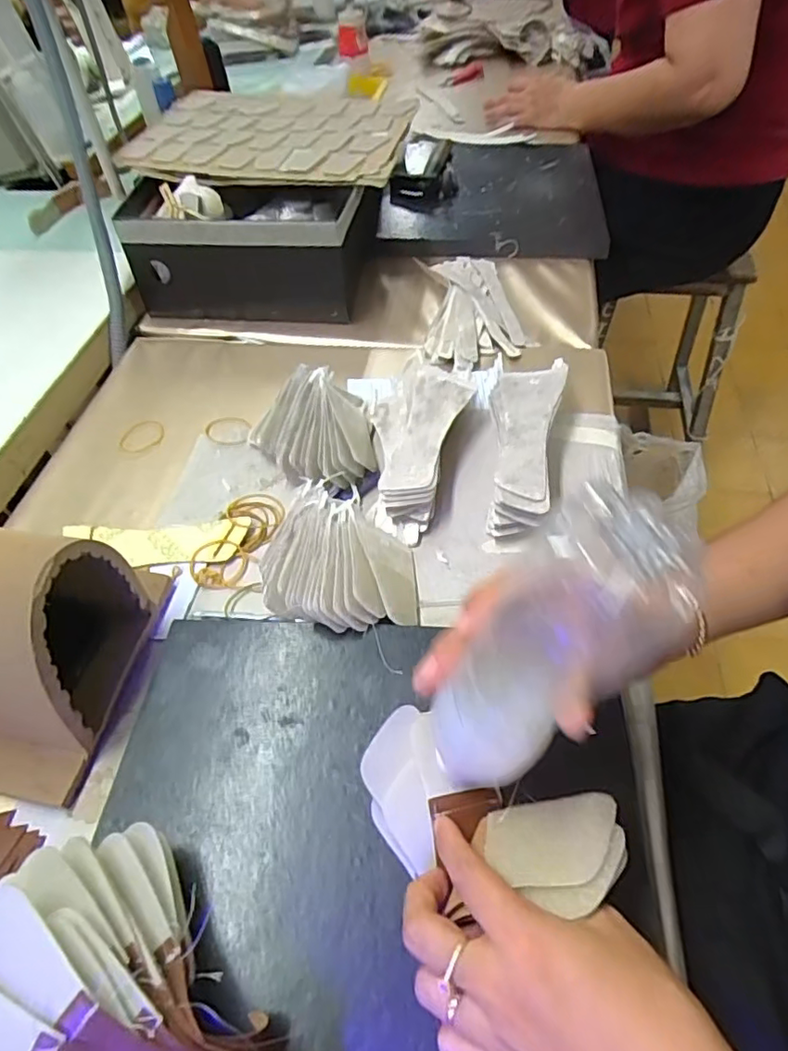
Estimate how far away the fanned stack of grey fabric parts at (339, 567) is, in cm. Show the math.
Edges: (259, 567), (414, 568)
Physical size ≈ 11.5 cm
Size in the image = √((414 − 259)² + (568 − 567)²) = 155 px
Focal length ≈ 590 px
Depth = focal length × physical size / size in the image = 590 × 11.5 / 155 = 43.8 cm
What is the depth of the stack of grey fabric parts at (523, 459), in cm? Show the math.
Edges: (529, 371), (525, 534)
Physical size ≈ 13.8 cm
Size in the image = √((529 − 525)² + (534 − 371)²) = 163 px
Depth = focal length × physical size / size in the image = 590 × 13.8 / 163 = 50.0 cm
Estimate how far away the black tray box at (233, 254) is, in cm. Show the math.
Edges: (113, 227), (375, 238)
Physical size ≈ 30.2 cm
Size in the image = √((375 − 113)² + (238 − 227)²) = 262 px
Depth = focal length × physical size / size in the image = 590 × 30.2 / 262 = 68.0 cm
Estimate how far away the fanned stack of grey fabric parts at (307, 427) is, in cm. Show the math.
Edges: (287, 381), (377, 471)
Physical size ≈ 11.4 cm
Size in the image = √((377 − 287)² + (471 − 381)²) = 127 px
Depth = focal length × physical size / size in the image = 590 × 11.4 / 127 = 53.0 cm
